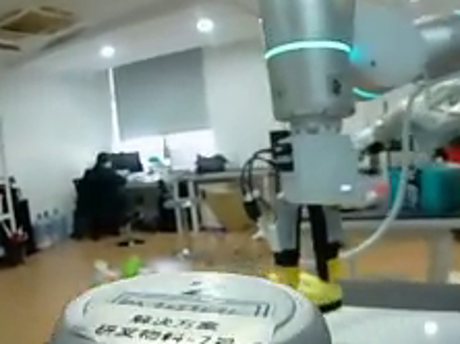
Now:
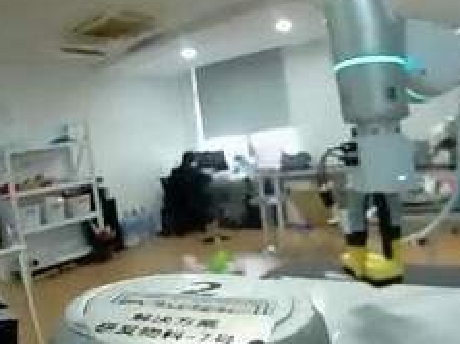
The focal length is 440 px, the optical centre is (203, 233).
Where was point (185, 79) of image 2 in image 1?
[102, 78]
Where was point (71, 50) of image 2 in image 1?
out of view
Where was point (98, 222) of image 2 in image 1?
[10, 224]
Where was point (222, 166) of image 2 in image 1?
[137, 168]
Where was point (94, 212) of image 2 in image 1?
[6, 214]
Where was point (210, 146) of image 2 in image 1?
[125, 147]
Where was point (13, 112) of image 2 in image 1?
out of view
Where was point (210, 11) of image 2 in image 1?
[132, 8]
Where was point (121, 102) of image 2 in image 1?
[36, 100]
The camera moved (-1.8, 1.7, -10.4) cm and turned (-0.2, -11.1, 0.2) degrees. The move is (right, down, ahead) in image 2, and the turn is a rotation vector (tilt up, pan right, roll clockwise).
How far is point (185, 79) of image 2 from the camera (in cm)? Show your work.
In image 1: (102, 78)
Lens distortion: too large to triangulate
Depth by eye ~ 641.3 cm
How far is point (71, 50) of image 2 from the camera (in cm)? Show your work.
In image 1: out of view, so can't triangulate
Depth by eye ~ 479.3 cm
